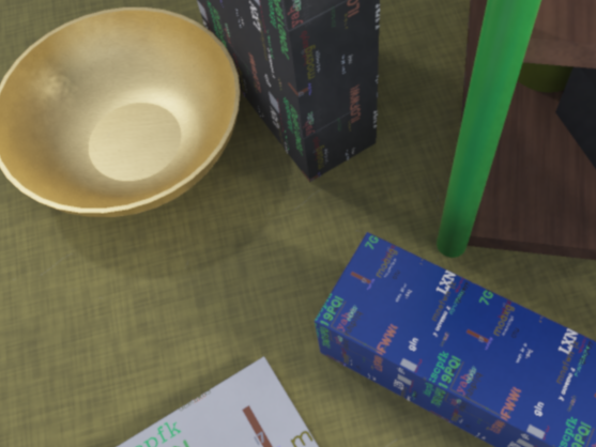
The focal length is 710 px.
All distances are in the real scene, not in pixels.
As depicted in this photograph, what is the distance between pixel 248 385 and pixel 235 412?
0.062ft

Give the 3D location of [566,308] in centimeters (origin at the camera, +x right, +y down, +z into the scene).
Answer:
(18.6, 5.9, 48.6)

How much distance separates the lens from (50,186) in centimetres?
53.9

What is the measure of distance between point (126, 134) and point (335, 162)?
6.77 inches

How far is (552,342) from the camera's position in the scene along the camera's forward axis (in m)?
0.41

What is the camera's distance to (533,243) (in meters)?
0.49

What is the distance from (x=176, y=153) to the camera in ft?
1.86

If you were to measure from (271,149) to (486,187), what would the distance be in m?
0.17

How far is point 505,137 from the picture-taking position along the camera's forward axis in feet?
1.75

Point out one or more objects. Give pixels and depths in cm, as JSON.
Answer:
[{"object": "bowl", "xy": [116, 111], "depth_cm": 59.0}, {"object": "box", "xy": [508, 373], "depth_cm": 40.2}]

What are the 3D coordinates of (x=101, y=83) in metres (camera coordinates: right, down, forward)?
(-0.163, -0.116, 0.594)

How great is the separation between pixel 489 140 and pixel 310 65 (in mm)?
123

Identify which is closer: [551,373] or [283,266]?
[551,373]

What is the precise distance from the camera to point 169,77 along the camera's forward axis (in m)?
0.59

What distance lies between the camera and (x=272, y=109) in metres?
0.53

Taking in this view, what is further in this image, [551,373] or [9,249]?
[9,249]

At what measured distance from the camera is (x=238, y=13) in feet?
1.55

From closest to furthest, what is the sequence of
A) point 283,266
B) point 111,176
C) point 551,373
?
point 551,373, point 283,266, point 111,176
